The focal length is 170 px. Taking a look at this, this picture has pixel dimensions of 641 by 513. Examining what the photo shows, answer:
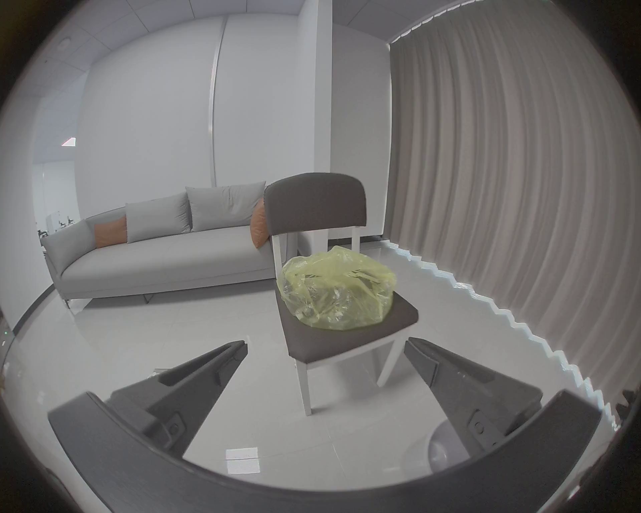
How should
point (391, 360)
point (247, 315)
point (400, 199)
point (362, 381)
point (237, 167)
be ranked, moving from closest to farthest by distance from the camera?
point (391, 360)
point (362, 381)
point (247, 315)
point (237, 167)
point (400, 199)

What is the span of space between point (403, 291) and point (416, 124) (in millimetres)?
1741

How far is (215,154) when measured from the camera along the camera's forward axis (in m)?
1.358

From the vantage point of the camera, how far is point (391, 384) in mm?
627

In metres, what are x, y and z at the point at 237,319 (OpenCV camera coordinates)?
(-0.528, 0.389, 0.987)

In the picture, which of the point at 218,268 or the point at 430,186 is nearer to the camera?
the point at 218,268

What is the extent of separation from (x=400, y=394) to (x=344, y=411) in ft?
0.828

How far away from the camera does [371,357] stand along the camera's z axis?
772 mm

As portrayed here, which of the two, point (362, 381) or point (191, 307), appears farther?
point (191, 307)

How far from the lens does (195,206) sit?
124.0 centimetres

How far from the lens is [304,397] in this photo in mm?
458

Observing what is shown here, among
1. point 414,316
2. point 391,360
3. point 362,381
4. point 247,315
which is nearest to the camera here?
point 414,316

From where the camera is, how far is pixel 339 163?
1.758 m

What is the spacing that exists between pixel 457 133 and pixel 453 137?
50mm

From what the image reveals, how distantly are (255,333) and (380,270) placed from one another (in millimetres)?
796

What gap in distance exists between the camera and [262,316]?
1031 mm

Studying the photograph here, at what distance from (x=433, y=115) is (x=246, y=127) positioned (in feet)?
6.052

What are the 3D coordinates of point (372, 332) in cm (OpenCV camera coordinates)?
(12.6, 18.3, 39.5)

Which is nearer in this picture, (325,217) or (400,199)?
(325,217)

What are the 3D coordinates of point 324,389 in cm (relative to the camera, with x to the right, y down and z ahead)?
(1.1, 56.1, 62.9)

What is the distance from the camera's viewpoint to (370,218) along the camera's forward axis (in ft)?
7.054

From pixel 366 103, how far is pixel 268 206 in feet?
6.701

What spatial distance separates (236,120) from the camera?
1.285 m
